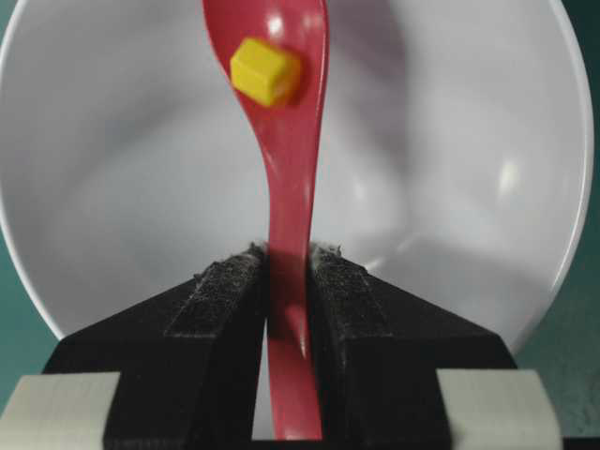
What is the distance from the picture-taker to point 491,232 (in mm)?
168

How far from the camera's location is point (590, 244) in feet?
0.668

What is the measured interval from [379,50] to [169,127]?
7.3 cm

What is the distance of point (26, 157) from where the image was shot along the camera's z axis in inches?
6.82

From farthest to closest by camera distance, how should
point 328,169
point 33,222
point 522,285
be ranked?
point 328,169, point 33,222, point 522,285

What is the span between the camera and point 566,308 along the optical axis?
209mm

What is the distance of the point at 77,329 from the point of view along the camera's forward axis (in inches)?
6.95

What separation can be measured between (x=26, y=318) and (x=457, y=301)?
0.586 ft

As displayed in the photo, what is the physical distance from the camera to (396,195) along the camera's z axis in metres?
0.198

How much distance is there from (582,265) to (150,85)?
0.156 metres

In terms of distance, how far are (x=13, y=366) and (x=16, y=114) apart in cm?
13.5

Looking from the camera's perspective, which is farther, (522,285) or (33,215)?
(33,215)

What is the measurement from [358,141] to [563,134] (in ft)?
0.231

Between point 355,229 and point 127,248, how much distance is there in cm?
7.5

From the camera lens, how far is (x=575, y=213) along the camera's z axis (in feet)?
0.457

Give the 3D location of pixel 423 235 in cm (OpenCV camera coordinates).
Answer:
(4.0, 0.0, 19.0)

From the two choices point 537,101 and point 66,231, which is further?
point 66,231

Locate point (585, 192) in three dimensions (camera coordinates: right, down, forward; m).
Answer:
(0.065, -0.009, 0.138)

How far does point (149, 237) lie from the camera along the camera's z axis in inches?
7.97

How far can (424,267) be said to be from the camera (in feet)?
0.613

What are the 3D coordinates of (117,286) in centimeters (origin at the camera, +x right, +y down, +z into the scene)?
(-5.6, 1.6, 19.0)

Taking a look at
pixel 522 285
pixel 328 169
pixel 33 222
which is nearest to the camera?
pixel 522 285
